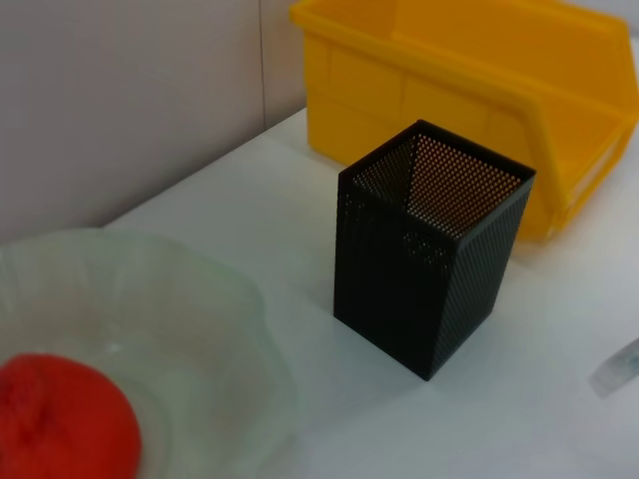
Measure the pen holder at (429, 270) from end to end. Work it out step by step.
Real size ≈ 12.7 cm
Edge pixels: (371, 342), (462, 137)
Apparent size = √((462 − 371)² + (342 − 137)²) = 224 px
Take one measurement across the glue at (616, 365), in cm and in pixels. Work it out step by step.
Real size ≈ 1.7 cm
Edge pixels: (610, 356), (628, 382)
Apparent size = √((628 − 610)² + (382 − 356)²) = 32 px
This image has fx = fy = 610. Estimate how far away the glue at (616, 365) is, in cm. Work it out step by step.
Distance from the camera = focal length × real size ÷ apparent size = 610 × 1.7 ÷ 32 = 32.4 cm
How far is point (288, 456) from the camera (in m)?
0.309
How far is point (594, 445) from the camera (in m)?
0.312
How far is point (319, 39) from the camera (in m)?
0.417
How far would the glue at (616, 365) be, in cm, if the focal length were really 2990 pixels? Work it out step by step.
Distance from the camera = focal length × real size ÷ apparent size = 2990 × 1.7 ÷ 32 = 158.8 cm
